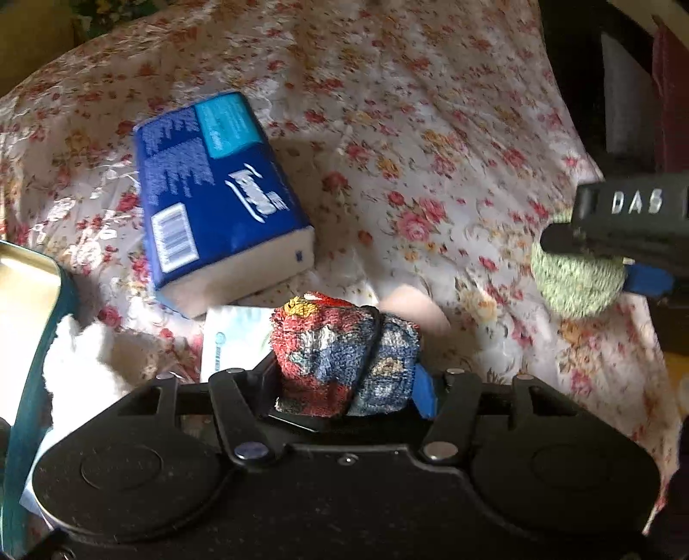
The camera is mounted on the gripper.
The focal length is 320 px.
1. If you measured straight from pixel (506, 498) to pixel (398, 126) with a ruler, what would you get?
34.8 cm.
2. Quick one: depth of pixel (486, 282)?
22.6 cm.
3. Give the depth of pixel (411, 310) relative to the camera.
16.3 cm.
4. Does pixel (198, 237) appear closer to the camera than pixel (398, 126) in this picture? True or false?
True.
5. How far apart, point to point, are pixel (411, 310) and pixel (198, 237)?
11.7 cm.
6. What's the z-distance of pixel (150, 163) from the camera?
17.2 cm.
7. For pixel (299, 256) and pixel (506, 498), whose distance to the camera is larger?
Pixel (299, 256).
